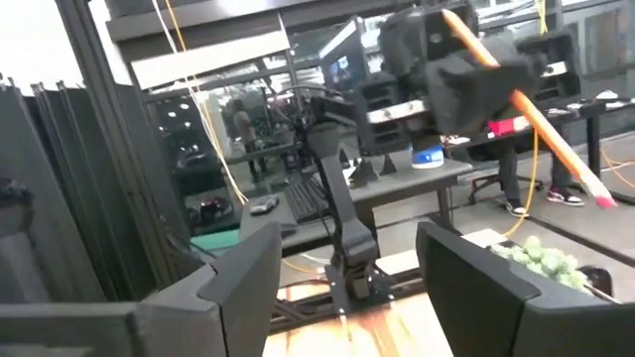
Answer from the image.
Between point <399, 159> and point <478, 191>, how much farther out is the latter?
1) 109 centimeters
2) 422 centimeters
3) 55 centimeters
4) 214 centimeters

4)

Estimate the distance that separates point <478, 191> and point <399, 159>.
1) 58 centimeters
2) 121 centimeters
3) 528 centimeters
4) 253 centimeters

4)

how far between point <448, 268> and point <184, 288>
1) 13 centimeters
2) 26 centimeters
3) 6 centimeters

3)

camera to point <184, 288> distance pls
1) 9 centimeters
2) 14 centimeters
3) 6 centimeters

3)

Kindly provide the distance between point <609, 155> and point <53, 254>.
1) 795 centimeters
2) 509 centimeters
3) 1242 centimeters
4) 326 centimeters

2)

